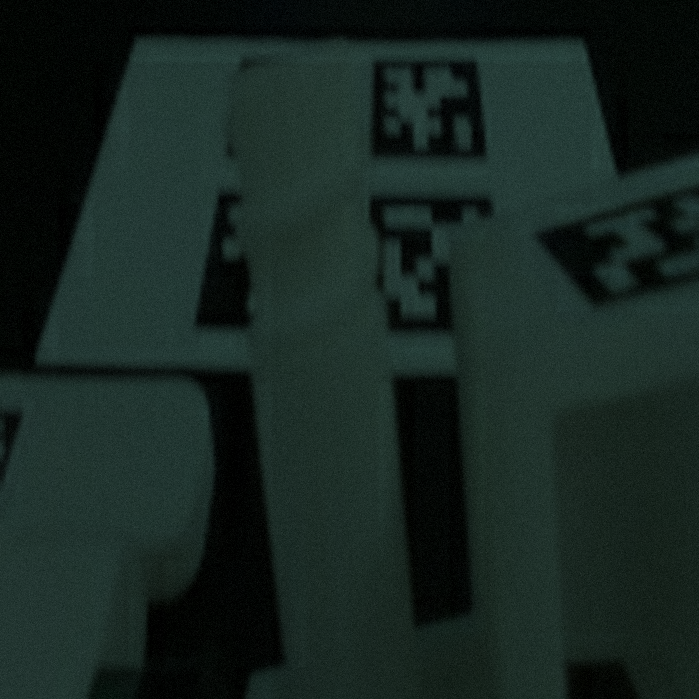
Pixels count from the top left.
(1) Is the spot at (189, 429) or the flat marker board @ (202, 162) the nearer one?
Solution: spot at (189, 429)
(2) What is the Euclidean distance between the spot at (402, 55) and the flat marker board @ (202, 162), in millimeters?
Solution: 100
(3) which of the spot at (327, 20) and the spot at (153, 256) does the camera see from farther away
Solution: spot at (327, 20)
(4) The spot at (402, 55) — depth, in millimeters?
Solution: 332
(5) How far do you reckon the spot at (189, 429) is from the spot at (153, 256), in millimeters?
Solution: 84
